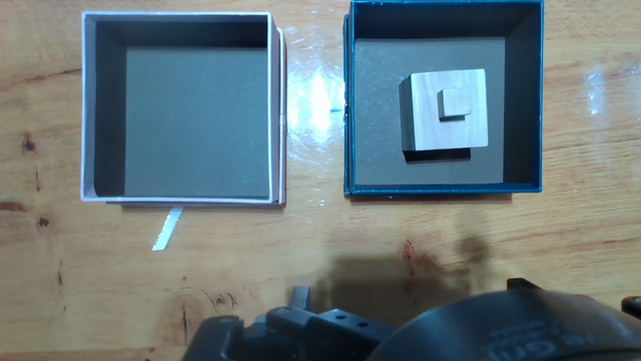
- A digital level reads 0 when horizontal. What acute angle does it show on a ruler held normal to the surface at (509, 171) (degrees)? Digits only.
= 3
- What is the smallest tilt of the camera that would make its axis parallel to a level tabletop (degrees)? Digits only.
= 89
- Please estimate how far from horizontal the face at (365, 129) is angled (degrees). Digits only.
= 1
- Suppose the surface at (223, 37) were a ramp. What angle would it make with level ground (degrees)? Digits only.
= 86
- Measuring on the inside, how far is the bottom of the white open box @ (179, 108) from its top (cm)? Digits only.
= 7
